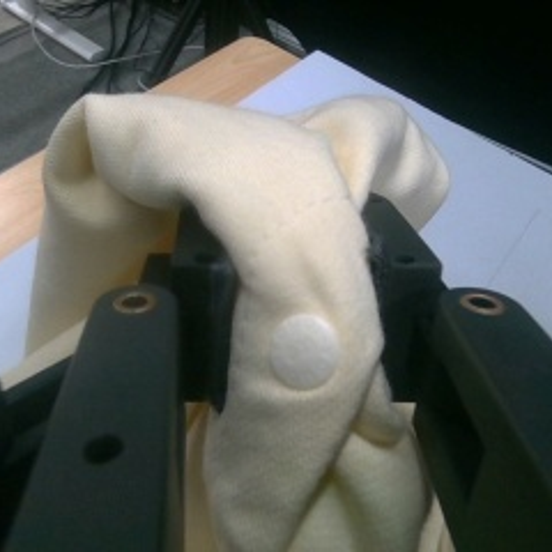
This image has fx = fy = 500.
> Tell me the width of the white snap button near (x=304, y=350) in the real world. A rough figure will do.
Approx. 1 cm.
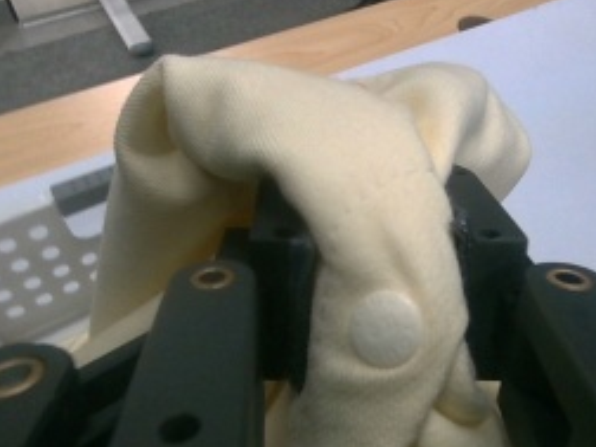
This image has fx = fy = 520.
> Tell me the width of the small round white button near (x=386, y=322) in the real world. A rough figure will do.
Approx. 1 cm.
